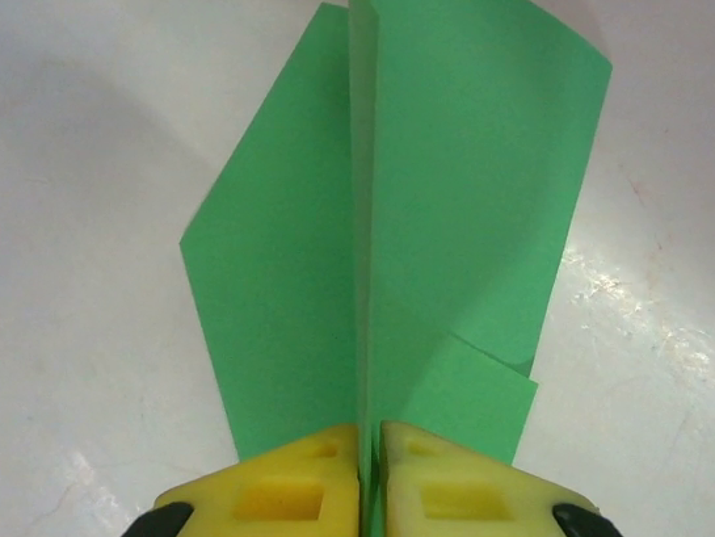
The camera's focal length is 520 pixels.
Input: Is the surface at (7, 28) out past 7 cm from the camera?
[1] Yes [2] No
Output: [1] Yes
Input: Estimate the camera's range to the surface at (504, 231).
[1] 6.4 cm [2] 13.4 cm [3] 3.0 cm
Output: [2] 13.4 cm
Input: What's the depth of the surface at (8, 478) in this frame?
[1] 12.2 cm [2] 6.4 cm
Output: [1] 12.2 cm
